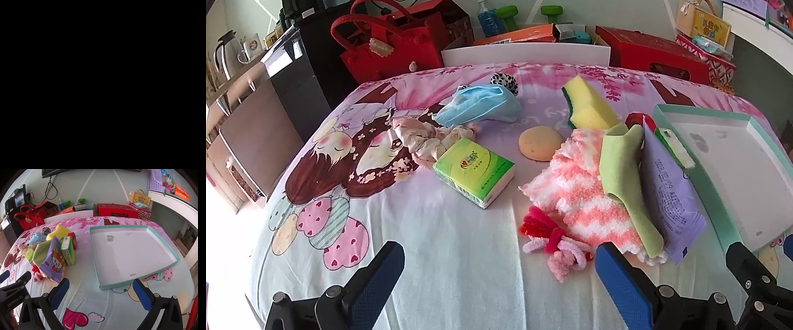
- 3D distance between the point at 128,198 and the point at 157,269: 0.80 m
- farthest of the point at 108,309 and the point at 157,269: the point at 157,269
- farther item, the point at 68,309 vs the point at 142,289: the point at 68,309
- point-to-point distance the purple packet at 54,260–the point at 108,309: 0.14 m
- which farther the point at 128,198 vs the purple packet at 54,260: the point at 128,198
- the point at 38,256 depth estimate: 0.13 m
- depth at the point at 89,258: 0.21 m
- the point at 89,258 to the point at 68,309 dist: 0.14 m
